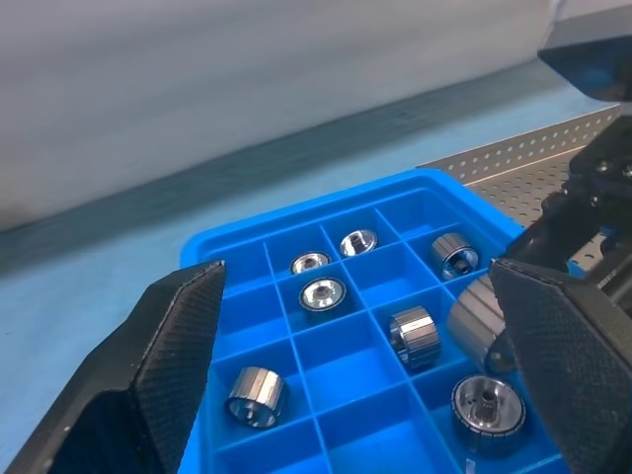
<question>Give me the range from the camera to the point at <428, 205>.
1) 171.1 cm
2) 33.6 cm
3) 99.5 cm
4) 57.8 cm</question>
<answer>2</answer>
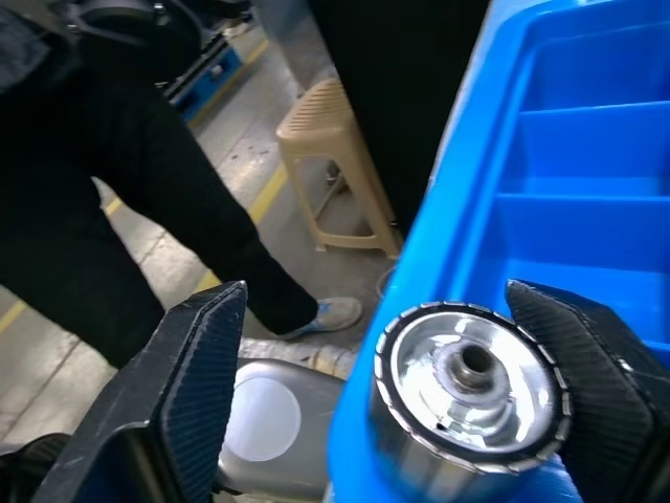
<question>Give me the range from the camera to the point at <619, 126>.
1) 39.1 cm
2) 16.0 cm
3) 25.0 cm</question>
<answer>2</answer>
